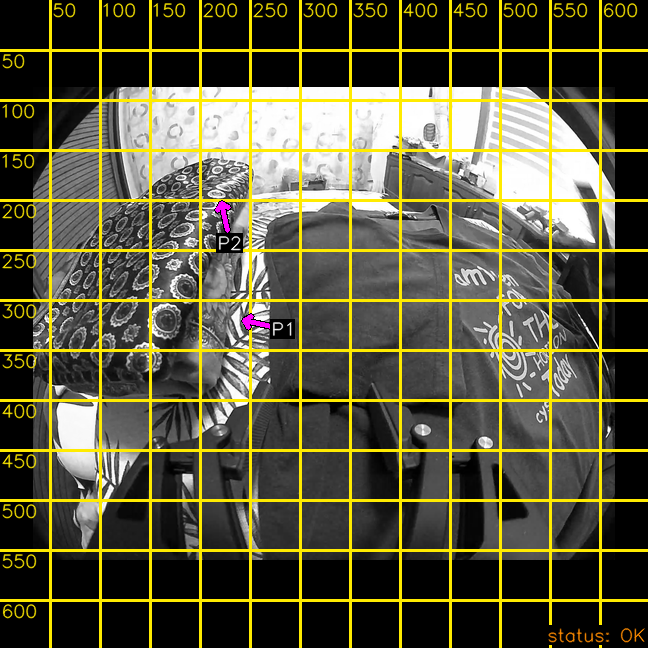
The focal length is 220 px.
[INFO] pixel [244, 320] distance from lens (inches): 6.3
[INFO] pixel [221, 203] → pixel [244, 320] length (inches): 3.5
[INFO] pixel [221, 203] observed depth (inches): 5.2
